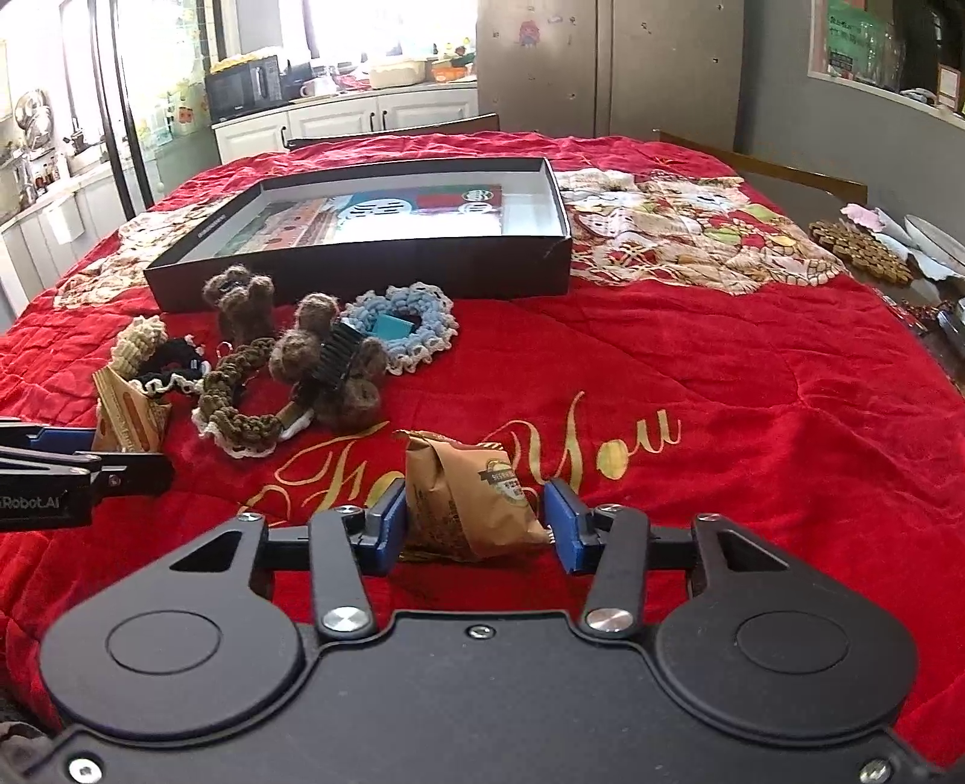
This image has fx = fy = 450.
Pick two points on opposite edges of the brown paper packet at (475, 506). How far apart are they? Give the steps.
True size ≈ 3.5 cm
Edge pixels: (473, 445), (478, 561)
Size in the image = sqrt((478 - 473)^2 + (561 - 445)^2) = 116 px
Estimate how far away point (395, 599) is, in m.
0.138
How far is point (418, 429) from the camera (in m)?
0.197
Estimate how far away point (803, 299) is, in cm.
27.6
